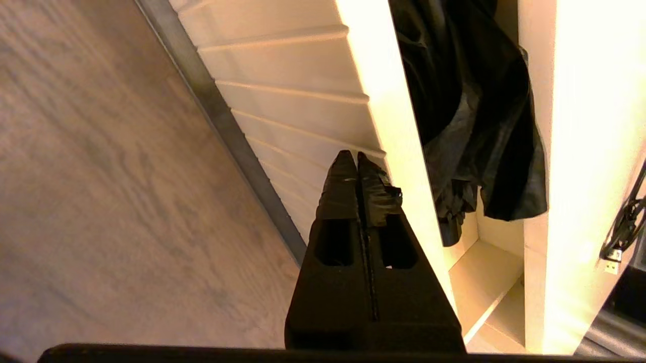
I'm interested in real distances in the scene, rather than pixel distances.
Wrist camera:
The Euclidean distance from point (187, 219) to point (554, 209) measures 19.3 inches.
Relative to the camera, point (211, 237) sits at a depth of 22.0 inches.
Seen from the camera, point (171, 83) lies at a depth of 18.1 inches.
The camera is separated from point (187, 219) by 20.7 inches.
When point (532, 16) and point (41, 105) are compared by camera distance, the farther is point (41, 105).
